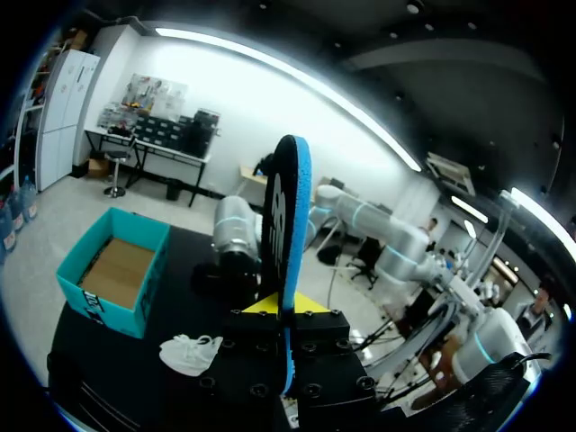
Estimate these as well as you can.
Operator: Where along the depth axis is the surface at <305, 258>, counting from the camera?
Robot: approximately 2.83 m
Operator: Distance, the surface at <387, 87> to the surface at <351, 155>?
Robot: approximately 1.61 m
Operator: Tell me the distance from the viewpoint to the surface at <324, 300>.
Robot: approximately 2.13 m
Operator: Measure how far the surface at <185, 213> and the surface at <238, 176> are from each other.
Robot: approximately 1.12 m
